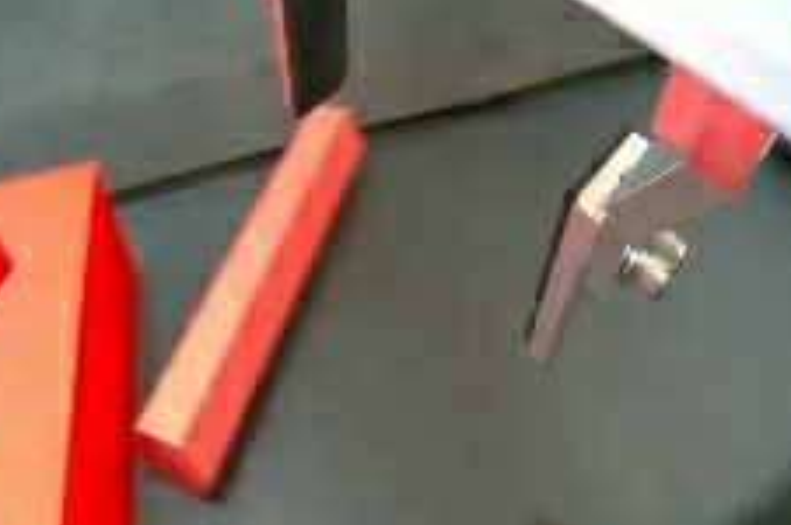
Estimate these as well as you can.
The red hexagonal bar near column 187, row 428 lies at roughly 18.6 centimeters from the camera.
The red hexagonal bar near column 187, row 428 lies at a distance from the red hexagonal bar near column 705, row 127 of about 16.3 centimeters.
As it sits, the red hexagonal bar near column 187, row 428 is 3.0 centimeters tall.
